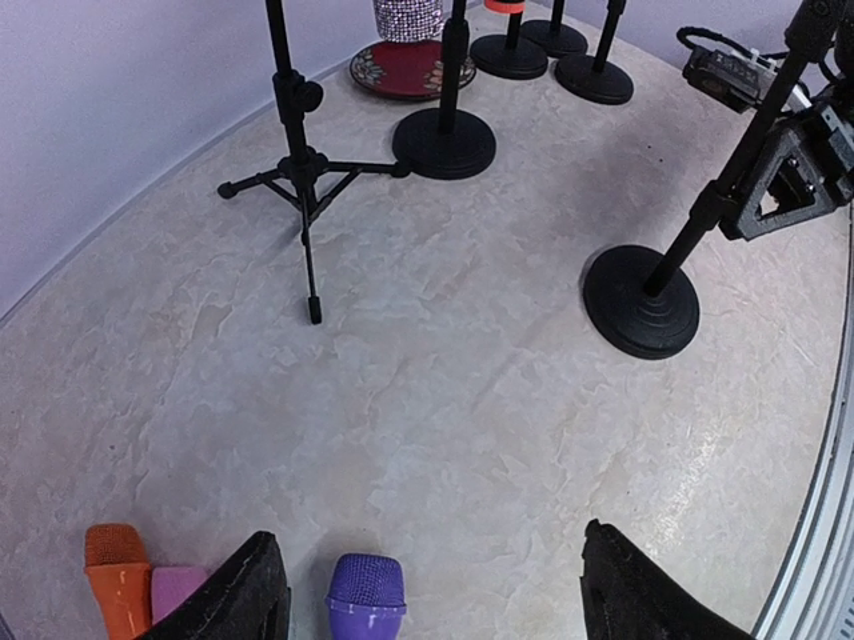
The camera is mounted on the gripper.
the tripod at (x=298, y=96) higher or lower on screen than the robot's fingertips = higher
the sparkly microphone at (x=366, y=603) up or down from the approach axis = down
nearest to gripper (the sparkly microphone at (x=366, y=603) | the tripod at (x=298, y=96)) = the sparkly microphone
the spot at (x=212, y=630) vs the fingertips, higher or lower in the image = lower
